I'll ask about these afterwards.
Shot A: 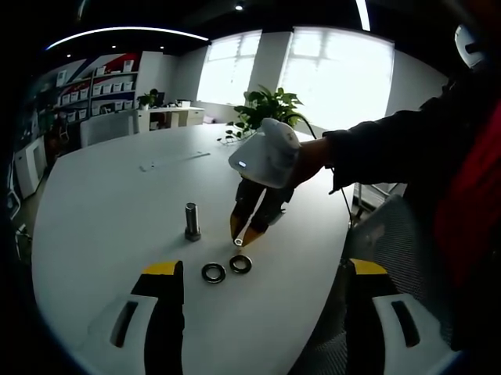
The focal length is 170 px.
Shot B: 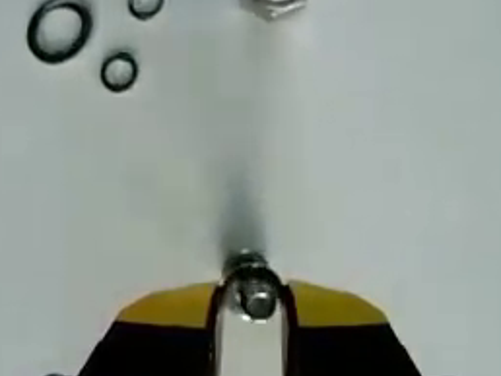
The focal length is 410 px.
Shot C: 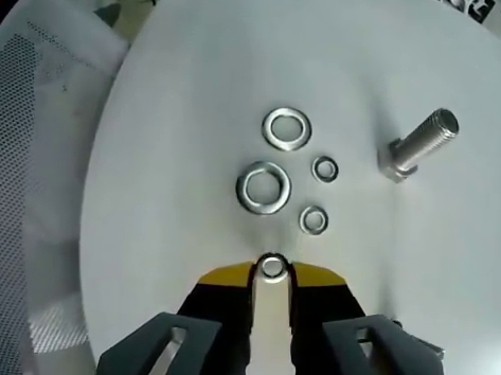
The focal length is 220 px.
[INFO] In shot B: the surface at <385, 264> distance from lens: 18 centimeters
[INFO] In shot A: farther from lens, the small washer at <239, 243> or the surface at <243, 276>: the small washer at <239, 243>
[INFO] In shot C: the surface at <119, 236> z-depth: 14 centimeters
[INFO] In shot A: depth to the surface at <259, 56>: 236 centimeters
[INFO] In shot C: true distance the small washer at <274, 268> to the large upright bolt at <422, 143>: 12 centimeters
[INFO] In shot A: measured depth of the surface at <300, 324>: 17 centimeters
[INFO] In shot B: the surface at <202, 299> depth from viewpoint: 10 centimeters
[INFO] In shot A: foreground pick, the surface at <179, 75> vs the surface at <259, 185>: the surface at <259, 185>
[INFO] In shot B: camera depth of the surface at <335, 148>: 18 centimeters
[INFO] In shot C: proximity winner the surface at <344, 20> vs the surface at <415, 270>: the surface at <415, 270>
